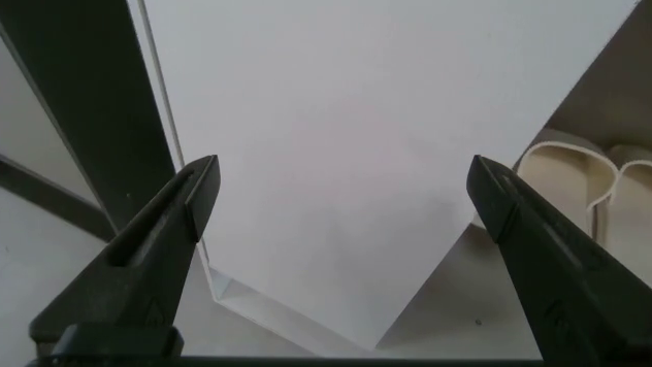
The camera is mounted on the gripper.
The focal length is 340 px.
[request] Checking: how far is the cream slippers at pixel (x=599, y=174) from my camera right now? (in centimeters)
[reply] ~37 centimeters
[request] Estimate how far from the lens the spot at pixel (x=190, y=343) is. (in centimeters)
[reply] ~57 centimeters
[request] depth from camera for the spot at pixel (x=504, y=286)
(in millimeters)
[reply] ~540 millimeters
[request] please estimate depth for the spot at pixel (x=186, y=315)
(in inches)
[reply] ~24 inches
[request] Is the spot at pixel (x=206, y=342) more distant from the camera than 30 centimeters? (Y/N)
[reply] Y
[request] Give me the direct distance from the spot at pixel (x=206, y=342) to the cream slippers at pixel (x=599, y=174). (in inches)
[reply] ~24 inches
